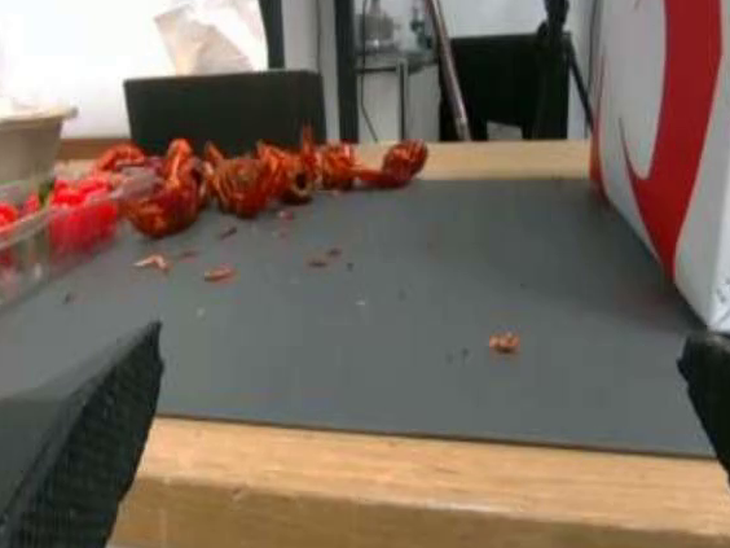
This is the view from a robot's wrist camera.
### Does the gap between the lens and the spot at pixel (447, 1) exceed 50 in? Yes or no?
yes

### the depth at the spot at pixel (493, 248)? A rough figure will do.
approx. 39 cm

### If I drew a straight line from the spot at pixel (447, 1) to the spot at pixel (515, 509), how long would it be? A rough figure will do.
approx. 276 cm

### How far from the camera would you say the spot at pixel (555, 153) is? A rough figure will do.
approx. 69 cm

